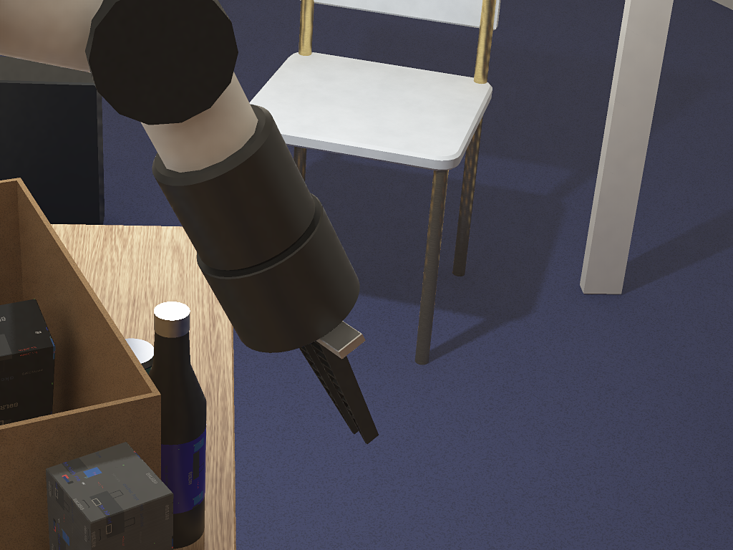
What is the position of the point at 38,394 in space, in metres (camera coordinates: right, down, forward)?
(-0.297, 0.108, 1.331)

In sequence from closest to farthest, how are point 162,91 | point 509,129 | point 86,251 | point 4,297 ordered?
point 162,91 → point 4,297 → point 86,251 → point 509,129

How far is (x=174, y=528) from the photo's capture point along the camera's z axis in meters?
1.306

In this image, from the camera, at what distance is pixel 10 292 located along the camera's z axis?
4.888ft

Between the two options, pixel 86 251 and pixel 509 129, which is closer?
pixel 86 251

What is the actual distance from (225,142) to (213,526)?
2.210 feet

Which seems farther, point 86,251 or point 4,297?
point 86,251

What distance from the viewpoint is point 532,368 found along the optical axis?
296.7cm

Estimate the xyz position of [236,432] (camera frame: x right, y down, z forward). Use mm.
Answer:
(-239, 290, 2712)

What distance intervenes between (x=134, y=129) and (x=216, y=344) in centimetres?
230.5

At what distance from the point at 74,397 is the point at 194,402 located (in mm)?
172

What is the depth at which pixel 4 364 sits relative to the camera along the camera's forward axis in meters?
1.286

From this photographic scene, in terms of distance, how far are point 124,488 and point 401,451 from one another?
165.8 centimetres

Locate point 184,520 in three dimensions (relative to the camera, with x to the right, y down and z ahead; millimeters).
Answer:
(-162, 218, 1305)

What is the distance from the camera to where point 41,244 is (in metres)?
1.388

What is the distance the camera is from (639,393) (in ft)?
9.559

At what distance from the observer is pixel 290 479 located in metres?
2.601

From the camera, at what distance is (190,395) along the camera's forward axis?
125.2cm

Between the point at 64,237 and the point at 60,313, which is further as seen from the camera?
the point at 64,237

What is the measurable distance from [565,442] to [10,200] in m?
1.547

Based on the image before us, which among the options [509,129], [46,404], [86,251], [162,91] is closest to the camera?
[162,91]

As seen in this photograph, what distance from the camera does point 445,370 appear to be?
293.8 centimetres

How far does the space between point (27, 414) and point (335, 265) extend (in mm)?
627
